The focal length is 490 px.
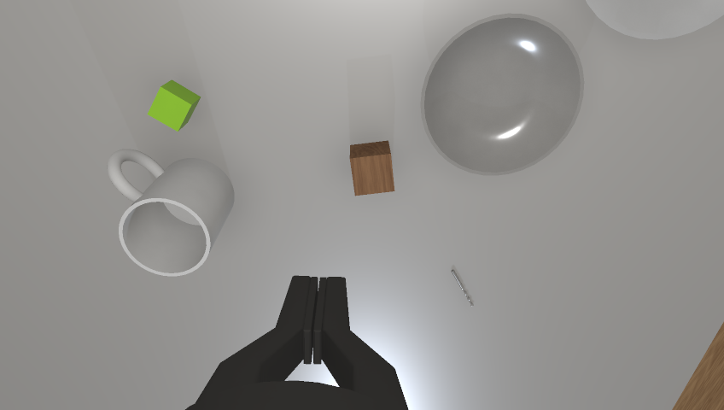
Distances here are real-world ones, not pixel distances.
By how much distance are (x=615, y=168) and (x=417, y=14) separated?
0.756ft

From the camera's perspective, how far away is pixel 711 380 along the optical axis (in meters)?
1.605

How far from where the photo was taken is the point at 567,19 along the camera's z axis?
390 millimetres

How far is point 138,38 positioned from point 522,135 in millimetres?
329

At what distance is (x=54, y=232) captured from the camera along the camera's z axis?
1.537 ft

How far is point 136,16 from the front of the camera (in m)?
0.385

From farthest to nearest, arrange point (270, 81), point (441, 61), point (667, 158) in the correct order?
point (667, 158) → point (270, 81) → point (441, 61)

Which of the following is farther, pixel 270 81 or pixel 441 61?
pixel 270 81

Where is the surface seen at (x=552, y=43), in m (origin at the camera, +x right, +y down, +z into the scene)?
(0.148, -0.126, 0.379)

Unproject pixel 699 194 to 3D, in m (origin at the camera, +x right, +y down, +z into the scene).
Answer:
(0.319, -0.010, 0.460)

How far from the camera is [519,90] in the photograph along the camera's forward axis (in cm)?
41.1

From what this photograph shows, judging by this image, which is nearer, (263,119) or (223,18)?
(223,18)

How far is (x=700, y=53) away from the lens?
403 millimetres

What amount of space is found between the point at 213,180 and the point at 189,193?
0.041m

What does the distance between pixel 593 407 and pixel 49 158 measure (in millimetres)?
640

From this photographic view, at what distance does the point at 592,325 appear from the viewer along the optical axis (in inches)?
20.76

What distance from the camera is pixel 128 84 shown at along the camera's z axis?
0.408m
